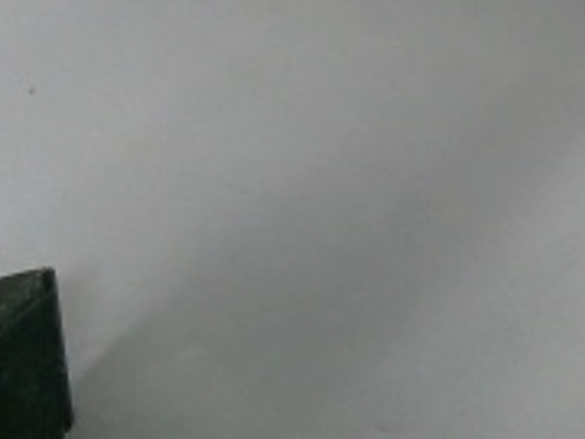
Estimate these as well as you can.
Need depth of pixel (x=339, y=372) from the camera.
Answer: 10.1 cm
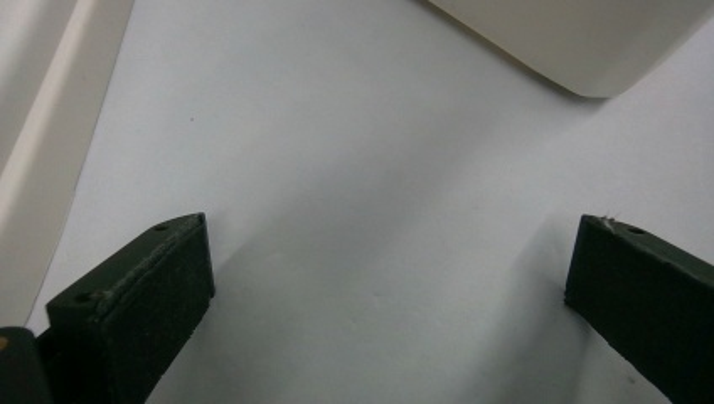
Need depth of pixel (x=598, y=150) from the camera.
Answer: 11.7 cm
